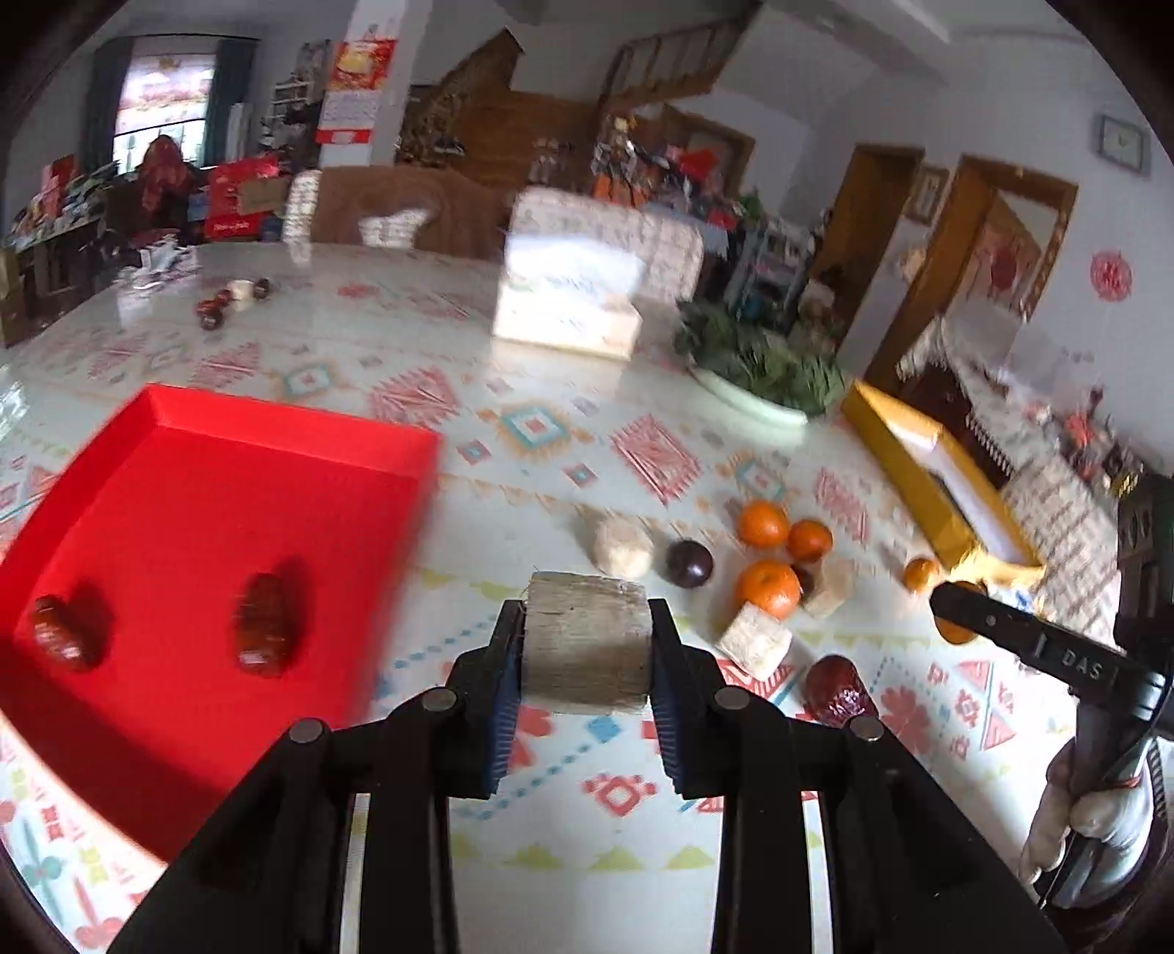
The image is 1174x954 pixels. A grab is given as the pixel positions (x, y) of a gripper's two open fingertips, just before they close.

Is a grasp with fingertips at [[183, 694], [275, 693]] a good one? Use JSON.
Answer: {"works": false, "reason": "finger_hits_object"}

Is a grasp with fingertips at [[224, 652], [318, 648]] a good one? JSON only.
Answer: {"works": true}

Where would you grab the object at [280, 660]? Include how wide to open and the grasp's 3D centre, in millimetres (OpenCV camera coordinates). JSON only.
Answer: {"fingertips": [[224, 636], [319, 630]], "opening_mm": 46, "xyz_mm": [-130, 57, 146]}

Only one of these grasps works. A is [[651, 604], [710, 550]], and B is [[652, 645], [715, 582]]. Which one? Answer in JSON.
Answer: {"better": "A", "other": "slips"}

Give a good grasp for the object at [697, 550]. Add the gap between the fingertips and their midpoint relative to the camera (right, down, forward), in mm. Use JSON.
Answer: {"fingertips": [[655, 537], [711, 612]], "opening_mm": 55, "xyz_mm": [53, 43, 240]}

